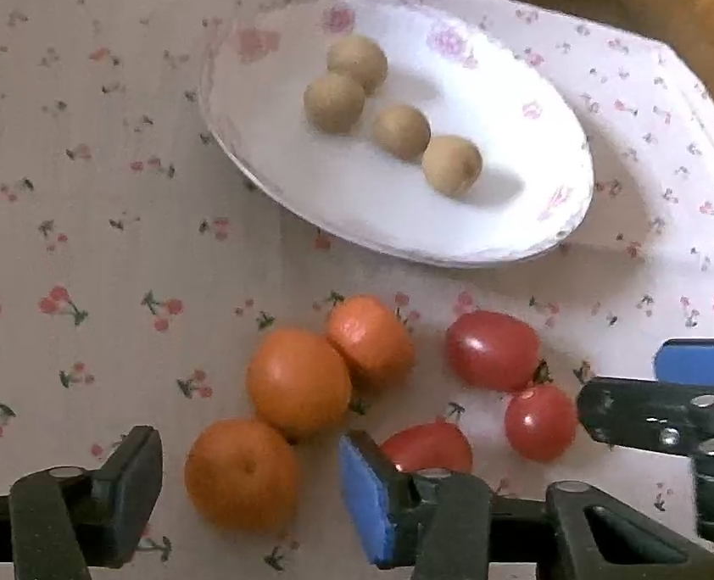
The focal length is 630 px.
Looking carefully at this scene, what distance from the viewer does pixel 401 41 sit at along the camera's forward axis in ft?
1.074

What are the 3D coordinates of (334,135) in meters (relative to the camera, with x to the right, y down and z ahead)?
(-0.009, -0.070, 0.284)

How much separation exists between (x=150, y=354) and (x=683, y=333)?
246 mm

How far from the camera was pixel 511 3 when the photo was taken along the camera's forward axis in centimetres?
41.0

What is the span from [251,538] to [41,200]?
154 mm

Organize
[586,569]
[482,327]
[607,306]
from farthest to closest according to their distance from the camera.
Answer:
[607,306]
[482,327]
[586,569]

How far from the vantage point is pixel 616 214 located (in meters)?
0.319

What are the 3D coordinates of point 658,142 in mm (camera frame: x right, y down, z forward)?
(198, -94, 371)

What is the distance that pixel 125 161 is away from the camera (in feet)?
0.831

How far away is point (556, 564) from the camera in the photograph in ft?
0.276

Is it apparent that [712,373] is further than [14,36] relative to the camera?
No

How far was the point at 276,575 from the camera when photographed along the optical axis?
0.593 ft

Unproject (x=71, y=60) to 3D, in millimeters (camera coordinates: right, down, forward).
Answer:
(-141, -118, 284)

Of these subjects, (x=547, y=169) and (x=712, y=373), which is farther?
(x=547, y=169)

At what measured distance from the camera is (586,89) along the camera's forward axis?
15.04 inches

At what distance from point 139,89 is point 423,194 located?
144 millimetres

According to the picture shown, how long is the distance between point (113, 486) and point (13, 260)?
0.149m

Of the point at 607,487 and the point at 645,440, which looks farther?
the point at 607,487

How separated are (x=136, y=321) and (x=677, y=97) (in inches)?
15.90

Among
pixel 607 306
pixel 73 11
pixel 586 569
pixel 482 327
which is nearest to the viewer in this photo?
pixel 586 569

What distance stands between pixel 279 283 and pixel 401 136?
8.7 cm

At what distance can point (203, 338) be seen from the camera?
219 mm

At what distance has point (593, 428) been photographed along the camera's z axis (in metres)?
0.176
